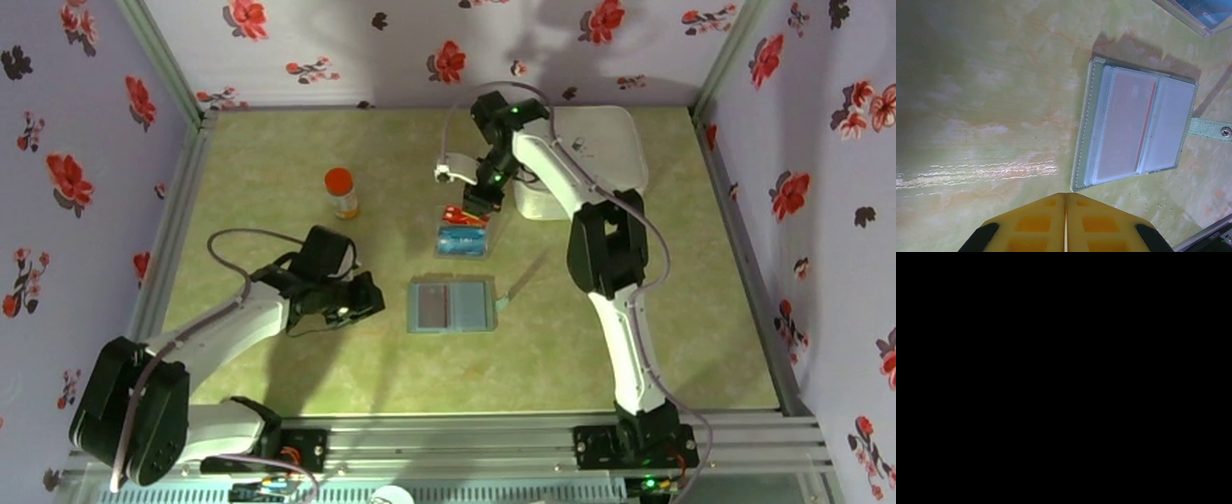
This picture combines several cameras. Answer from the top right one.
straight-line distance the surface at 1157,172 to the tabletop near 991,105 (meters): 0.20
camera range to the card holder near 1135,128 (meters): 0.18
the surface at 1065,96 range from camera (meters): 0.15
